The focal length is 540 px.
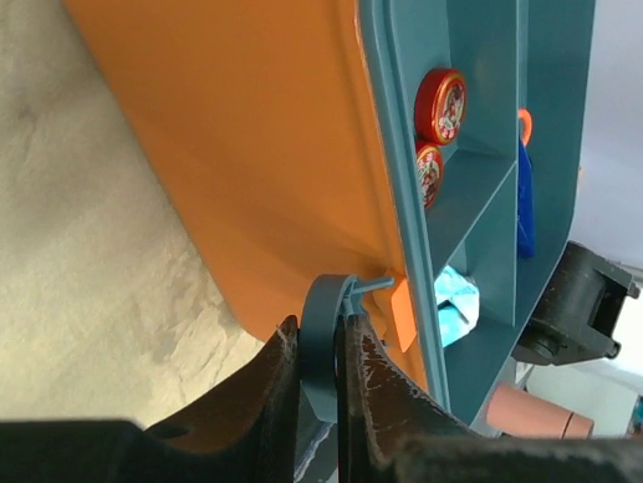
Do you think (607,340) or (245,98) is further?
(607,340)

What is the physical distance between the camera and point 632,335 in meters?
0.343

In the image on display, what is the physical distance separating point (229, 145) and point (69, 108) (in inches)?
2.68

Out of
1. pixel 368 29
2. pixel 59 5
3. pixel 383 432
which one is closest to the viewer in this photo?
pixel 383 432

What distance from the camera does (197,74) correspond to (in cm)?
15.2

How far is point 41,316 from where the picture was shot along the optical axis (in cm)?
20.6

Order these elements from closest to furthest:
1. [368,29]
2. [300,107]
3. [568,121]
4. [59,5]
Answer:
[368,29]
[300,107]
[59,5]
[568,121]

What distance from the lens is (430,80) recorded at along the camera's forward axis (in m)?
0.188

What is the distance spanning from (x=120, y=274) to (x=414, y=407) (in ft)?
0.572

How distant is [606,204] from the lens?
647 mm

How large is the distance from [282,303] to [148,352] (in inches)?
3.00

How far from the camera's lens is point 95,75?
0.196 metres

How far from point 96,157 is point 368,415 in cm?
16.5

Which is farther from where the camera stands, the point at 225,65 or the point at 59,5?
the point at 59,5

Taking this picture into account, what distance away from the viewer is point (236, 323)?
0.965ft

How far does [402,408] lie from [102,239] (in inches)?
6.63

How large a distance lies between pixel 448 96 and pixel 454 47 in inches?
0.85

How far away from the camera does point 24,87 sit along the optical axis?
0.179m

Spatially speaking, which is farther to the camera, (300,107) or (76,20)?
(76,20)

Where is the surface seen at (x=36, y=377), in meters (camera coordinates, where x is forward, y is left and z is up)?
(0.212, 0.108, -0.052)

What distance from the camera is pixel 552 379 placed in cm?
96.1

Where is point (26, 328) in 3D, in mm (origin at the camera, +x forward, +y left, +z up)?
(203, 108, -32)

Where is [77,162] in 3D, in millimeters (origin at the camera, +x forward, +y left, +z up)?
(200, 88, 29)
